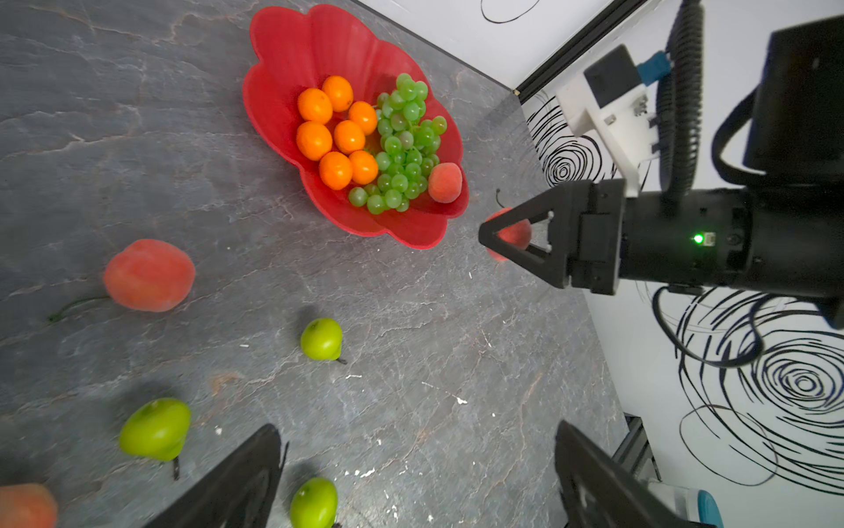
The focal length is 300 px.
Query: What forward distance along the tool axis separates the fingertips from the red flower-shaped fruit bowl seen at (292,49)?
(A) 2.0 in
(B) 11.1 in
(C) 3.5 in
(D) 6.2 in
Result: (B) 11.1 in
Query: Where does the red flower-shaped fruit bowl seen at (292,49) sit, left or right, with respect to the gripper?
(A) left
(B) right
Result: (A) left
Query: From the gripper's perspective, how far above or below its aim is the red flower-shaped fruit bowl seen at (292,49)?
(A) down 5.3 in
(B) up 5.3 in
Result: (B) up 5.3 in
